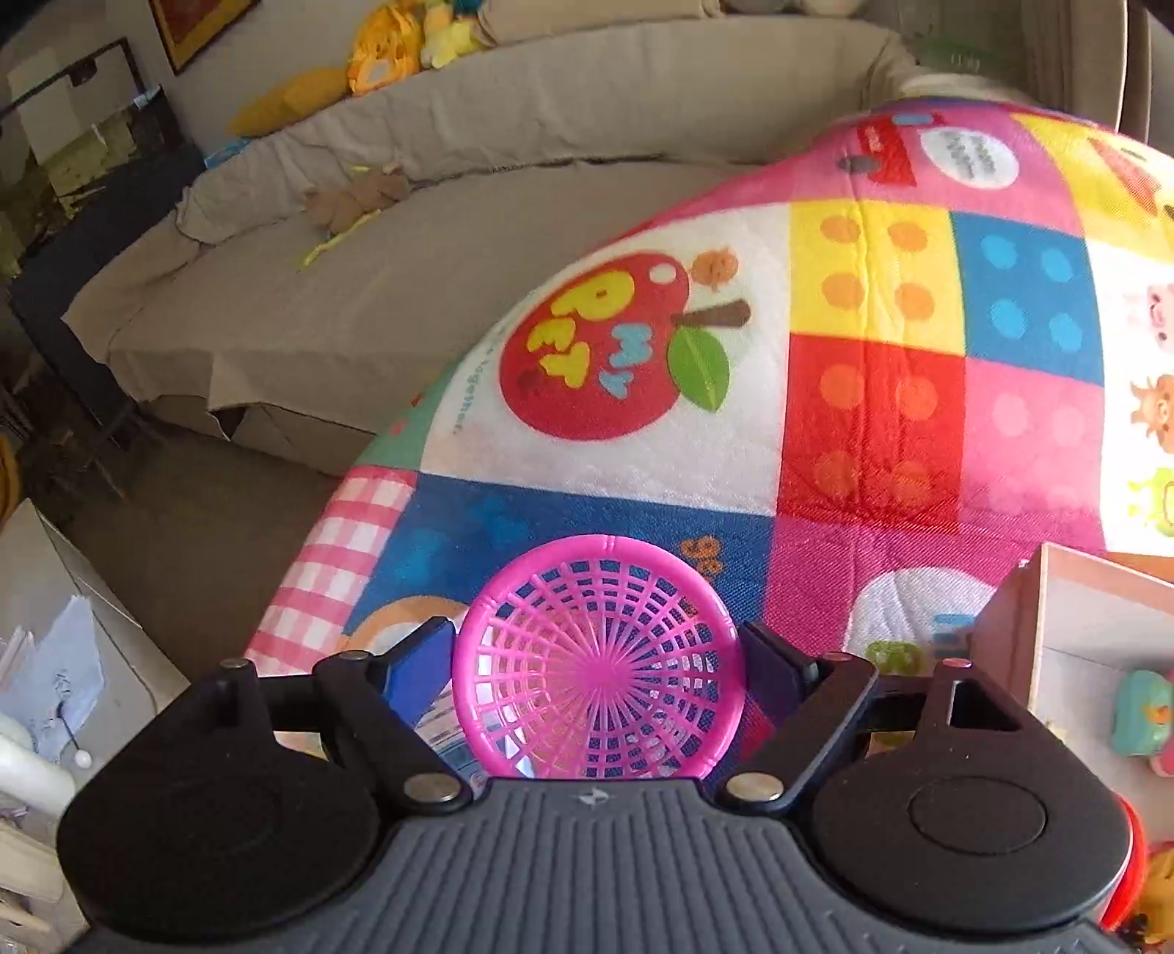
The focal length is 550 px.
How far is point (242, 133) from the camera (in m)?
1.151
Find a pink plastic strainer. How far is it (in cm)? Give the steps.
Position in the image: (596, 660)
Edges: (454, 657), (742, 657)
Span in pixels = 742 − 454 = 288 px
Actual span ≈ 7.1 cm
Distance from the camera = focal length × actual span ÷ span in pixels = 550 × 7.1 ÷ 288 = 13.6 cm
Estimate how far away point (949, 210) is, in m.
0.242
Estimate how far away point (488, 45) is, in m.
0.826
